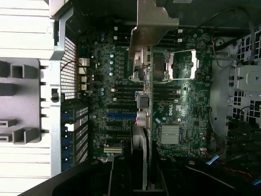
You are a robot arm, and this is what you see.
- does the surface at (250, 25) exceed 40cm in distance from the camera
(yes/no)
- no
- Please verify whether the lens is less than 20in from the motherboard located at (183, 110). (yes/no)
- yes
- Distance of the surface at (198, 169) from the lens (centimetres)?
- About 9.4cm from the camera.
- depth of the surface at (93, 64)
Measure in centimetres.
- Approximately 37.2cm.
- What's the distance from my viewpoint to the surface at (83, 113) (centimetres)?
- Close to 33.6cm.
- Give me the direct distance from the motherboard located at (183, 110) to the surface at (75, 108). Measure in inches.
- It's about 9.6in.
